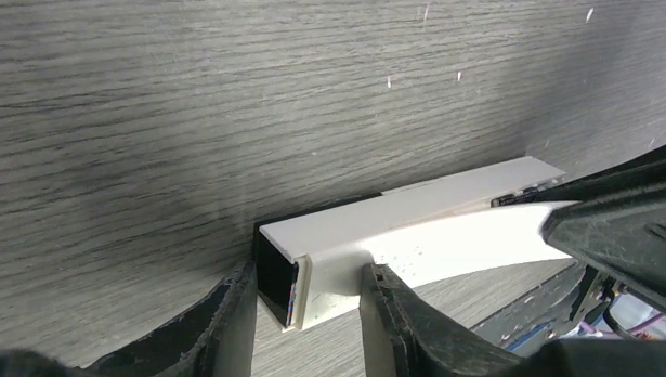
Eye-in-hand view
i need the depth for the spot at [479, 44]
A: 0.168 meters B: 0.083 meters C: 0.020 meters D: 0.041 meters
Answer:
A
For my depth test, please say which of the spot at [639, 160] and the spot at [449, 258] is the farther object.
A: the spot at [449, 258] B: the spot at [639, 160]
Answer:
B
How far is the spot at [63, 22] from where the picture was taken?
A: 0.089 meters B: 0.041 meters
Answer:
A
